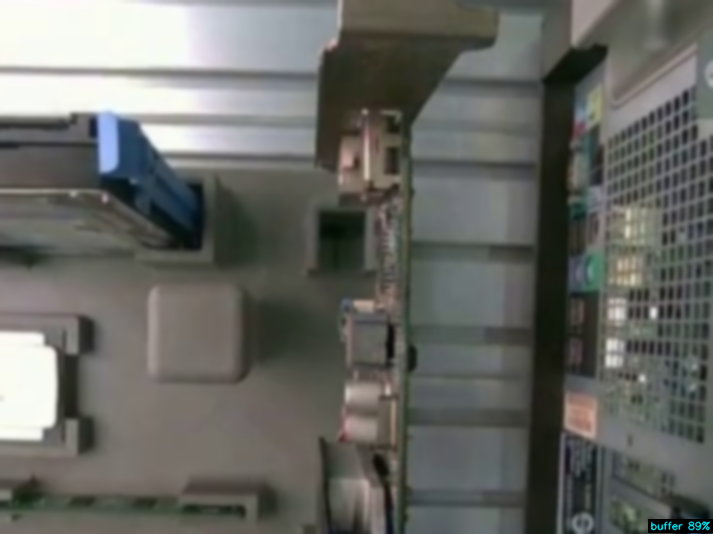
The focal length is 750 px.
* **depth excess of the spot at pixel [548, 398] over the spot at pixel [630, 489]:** 66 mm
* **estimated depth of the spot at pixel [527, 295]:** 366 mm
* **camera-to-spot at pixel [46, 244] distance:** 314 mm
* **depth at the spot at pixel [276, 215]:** 359 mm
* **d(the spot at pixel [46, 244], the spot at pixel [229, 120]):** 107 mm
